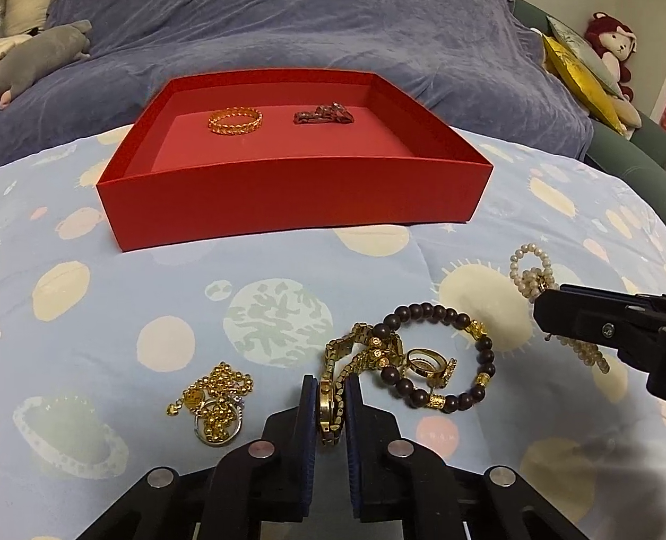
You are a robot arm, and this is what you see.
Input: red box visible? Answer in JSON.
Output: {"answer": true}
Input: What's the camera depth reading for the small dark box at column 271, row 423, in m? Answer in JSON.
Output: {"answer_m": null}
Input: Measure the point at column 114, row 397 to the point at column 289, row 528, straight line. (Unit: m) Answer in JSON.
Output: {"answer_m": 0.092}
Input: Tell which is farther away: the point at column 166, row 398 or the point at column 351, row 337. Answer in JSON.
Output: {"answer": "point at column 351, row 337"}
